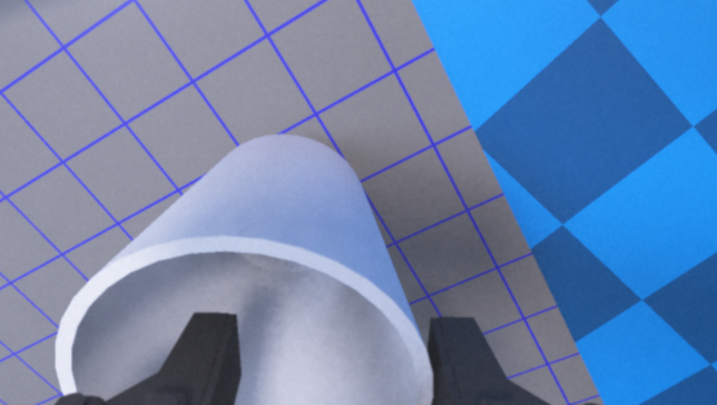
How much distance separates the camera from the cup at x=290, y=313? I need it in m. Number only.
0.160

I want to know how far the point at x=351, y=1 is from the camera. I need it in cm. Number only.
13.6

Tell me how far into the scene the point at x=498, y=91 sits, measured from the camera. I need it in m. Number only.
0.150

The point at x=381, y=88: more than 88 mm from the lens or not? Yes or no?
Yes

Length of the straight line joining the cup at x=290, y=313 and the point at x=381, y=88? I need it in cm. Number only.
7.5

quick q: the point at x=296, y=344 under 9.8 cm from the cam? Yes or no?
No

